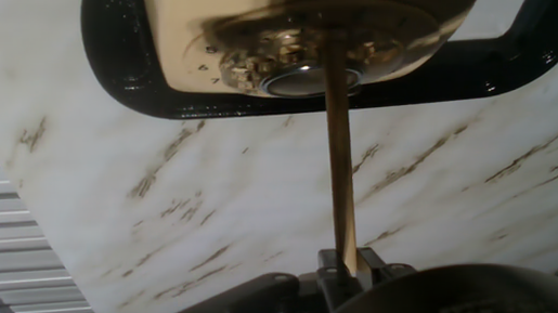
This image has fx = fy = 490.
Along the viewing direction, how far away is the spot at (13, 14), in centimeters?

26.2 cm

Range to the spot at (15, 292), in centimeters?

54.3 cm

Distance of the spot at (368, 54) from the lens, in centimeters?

18.3 cm

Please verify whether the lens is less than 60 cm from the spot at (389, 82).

yep

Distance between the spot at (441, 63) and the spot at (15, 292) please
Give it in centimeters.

50.4 cm

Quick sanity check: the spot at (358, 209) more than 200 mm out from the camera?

yep

